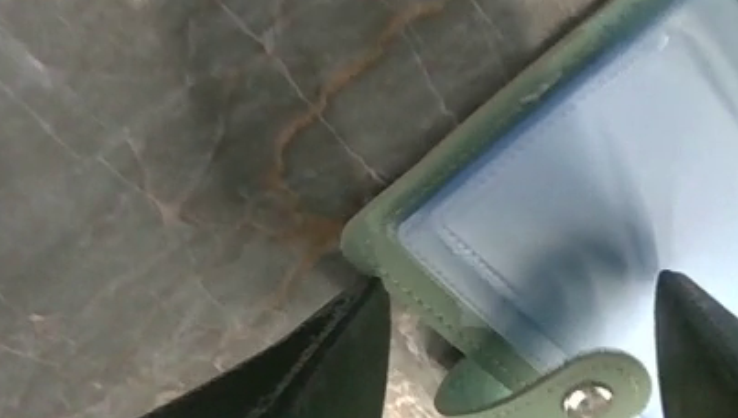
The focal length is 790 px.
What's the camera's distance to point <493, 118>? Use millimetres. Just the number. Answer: 137
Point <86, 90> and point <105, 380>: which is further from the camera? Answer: point <105, 380>
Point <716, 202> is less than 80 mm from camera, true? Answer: no
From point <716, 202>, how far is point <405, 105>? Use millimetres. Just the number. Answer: 61
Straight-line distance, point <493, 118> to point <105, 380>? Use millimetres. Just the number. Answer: 88
